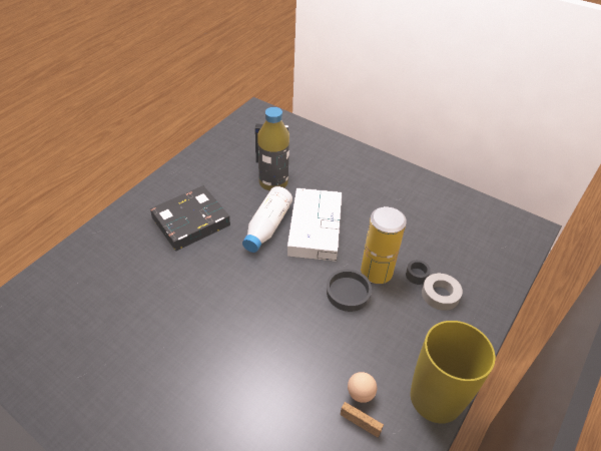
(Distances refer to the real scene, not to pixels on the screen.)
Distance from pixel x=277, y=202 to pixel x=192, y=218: 15.5 cm
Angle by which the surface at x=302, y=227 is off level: 0°
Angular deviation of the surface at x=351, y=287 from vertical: 90°
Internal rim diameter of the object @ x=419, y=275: 2.7 cm
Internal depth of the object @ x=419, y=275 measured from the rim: 1.6 cm
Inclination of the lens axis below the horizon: 47°
